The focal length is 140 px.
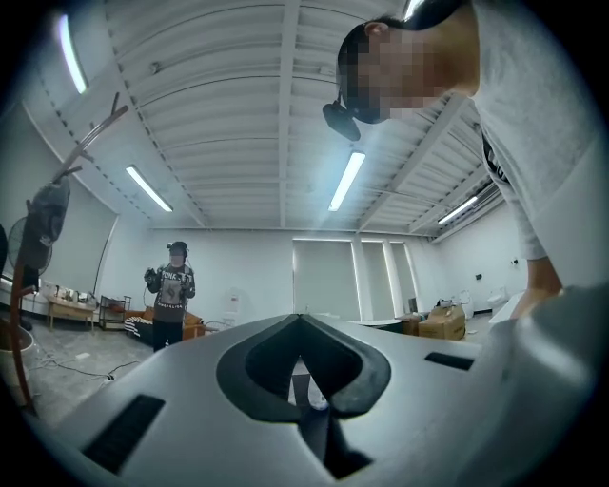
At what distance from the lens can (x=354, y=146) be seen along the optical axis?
1658 mm

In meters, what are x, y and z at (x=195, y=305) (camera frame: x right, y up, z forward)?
(-2.274, -1.333, 2.498)

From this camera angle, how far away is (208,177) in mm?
1990

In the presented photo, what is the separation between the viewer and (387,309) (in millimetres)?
3140

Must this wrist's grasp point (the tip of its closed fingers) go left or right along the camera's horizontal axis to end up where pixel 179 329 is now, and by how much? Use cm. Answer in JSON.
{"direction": "left", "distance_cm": 144.5}

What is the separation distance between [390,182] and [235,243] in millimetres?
3480

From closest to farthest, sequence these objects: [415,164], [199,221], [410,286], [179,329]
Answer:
[179,329], [415,164], [199,221], [410,286]

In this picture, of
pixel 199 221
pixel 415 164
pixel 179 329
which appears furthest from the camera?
pixel 199 221

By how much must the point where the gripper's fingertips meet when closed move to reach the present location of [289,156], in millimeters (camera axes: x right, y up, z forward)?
(-182, 1266, 1698)

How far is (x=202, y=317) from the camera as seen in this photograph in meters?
2.438

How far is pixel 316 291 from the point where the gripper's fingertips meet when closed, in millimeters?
3210

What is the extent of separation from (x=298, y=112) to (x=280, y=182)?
982 mm

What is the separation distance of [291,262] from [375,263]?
87.84 inches

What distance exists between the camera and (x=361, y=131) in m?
1.443

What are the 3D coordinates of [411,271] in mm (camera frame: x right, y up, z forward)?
(3230, -833, 3598)

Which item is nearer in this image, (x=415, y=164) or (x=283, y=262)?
(x=415, y=164)

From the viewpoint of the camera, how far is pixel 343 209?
3035 mm

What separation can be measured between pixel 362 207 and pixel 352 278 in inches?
66.79

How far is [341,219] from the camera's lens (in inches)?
133.16

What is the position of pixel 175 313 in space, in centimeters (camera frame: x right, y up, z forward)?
(-146.1, -80.9, 123.1)

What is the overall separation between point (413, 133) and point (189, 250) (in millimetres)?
4750

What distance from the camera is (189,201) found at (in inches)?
93.19

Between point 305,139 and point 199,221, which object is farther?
point 199,221

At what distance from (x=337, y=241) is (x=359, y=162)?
2362 millimetres

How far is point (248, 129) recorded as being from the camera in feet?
4.582

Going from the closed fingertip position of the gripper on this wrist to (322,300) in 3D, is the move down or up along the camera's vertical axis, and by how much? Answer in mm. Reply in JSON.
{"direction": "down", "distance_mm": 1223}

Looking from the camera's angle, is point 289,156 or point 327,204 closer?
point 289,156
